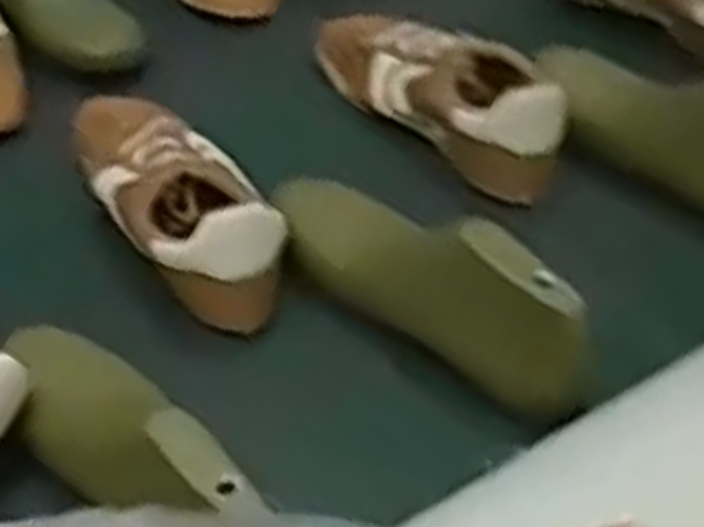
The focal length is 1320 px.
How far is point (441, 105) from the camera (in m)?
0.987
